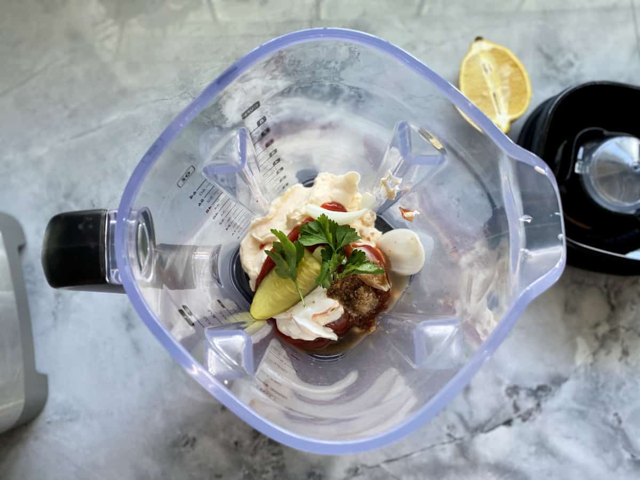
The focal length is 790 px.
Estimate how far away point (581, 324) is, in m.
0.54
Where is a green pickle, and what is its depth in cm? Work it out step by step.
Position in the image: (284, 289)
Edges: (250, 314), (319, 262)
Size in the image = √((319 − 250)² + (314 − 262)²) = 86 px
Physical size ≈ 4.7 cm
Distance = focal length × physical size ÷ size in the image = 790 × 4.7 ÷ 86 = 43.2 cm
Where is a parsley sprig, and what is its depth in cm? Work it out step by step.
Position in the image: (335, 250)
Edges: (308, 223), (378, 274)
Size in the image = √((378 − 308)² + (274 − 223)²) = 87 px
Physical size ≈ 4.8 cm
Distance = focal length × physical size ÷ size in the image = 790 × 4.8 ÷ 87 = 43.6 cm
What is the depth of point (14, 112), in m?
0.54
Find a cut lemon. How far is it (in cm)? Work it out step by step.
Position in the image: (495, 82)
Edges: (473, 41), (514, 118)
Size in the image = √((514 − 473)² + (118 − 41)²) = 87 px
Physical size ≈ 5.9 cm
Distance = focal length × physical size ÷ size in the image = 790 × 5.9 ÷ 87 = 53.6 cm
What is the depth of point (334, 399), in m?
0.44
